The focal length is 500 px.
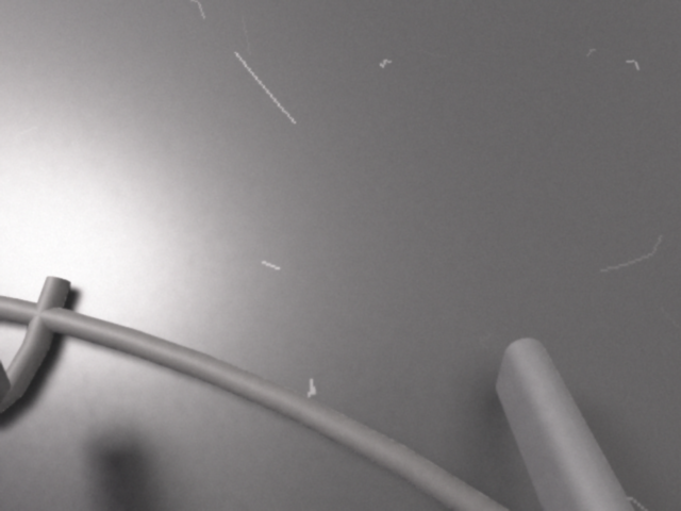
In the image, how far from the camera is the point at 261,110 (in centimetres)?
16.5

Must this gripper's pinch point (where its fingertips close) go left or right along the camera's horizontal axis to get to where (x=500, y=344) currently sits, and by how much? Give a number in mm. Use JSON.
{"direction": "right", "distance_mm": 61}

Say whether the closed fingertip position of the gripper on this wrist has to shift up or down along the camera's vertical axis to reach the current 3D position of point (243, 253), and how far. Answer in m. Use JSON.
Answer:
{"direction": "up", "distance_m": 0.025}

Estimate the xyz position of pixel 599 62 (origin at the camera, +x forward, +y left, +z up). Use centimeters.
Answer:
(16.3, -8.5, 6.3)

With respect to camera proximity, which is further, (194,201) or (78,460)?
(194,201)

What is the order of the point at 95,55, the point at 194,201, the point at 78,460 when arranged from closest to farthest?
the point at 78,460, the point at 194,201, the point at 95,55

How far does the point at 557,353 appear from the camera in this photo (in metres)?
0.129

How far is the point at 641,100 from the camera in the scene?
0.514 ft

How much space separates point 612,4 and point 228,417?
18.2 centimetres

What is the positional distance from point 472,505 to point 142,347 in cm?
8.9

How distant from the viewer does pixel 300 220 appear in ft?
0.487

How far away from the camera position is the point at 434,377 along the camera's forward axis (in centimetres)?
12.9

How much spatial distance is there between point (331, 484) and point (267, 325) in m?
0.044

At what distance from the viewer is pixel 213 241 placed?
0.485 ft

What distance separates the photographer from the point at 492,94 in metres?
0.161

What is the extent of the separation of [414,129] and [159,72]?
0.091 meters

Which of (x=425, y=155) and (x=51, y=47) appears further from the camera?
(x=51, y=47)

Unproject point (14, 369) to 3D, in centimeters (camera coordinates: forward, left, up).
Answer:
(13.0, 8.5, -3.0)

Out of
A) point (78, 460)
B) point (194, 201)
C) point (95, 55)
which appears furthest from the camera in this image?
point (95, 55)

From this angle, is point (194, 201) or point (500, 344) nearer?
point (500, 344)

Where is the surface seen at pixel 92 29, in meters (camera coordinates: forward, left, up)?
(0.184, 0.091, 0.083)

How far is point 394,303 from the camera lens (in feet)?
0.450

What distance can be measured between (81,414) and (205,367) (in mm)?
37

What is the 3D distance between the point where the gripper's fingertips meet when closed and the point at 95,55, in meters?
0.135

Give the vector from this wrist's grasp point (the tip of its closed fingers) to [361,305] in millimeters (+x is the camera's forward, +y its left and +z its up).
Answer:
(25, -24, 11)

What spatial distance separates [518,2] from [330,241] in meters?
0.111

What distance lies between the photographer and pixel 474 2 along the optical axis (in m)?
0.176
